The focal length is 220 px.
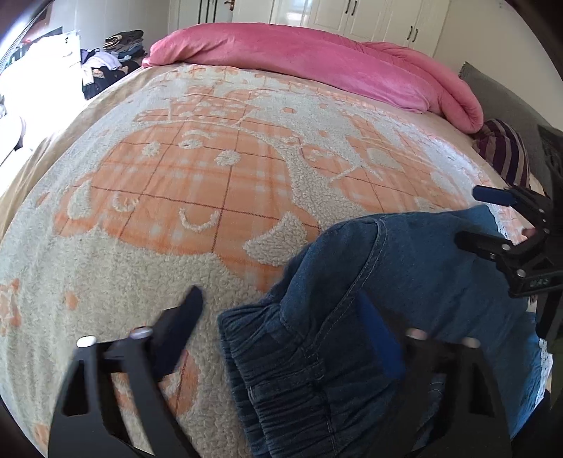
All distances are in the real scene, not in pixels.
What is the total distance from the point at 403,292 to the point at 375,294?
0.025 metres

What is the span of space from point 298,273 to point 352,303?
0.121ft

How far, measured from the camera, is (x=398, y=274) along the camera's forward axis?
5.19 inches

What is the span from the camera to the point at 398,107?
0.577m

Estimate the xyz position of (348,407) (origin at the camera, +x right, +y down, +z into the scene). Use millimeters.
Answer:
(36, 92, 82)

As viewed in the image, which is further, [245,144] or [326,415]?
[245,144]

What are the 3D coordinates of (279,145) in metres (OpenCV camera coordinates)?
(0.000, -0.099, 0.233)

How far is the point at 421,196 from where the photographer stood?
23.9cm

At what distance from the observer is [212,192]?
0.563ft

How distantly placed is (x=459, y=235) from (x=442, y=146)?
1.559 ft

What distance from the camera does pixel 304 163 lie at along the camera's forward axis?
8.64 inches

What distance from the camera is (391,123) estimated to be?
393 millimetres

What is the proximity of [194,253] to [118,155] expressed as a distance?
16.4 cm

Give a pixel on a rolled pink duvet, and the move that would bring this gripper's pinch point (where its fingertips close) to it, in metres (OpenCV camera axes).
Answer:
(334, 67), offset (0.161, -0.516, 0.349)

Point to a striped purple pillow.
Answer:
[503,151]

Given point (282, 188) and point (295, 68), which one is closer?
point (282, 188)

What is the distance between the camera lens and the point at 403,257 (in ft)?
0.455

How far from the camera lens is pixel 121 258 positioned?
0.401 feet

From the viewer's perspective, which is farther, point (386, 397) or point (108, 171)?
point (108, 171)
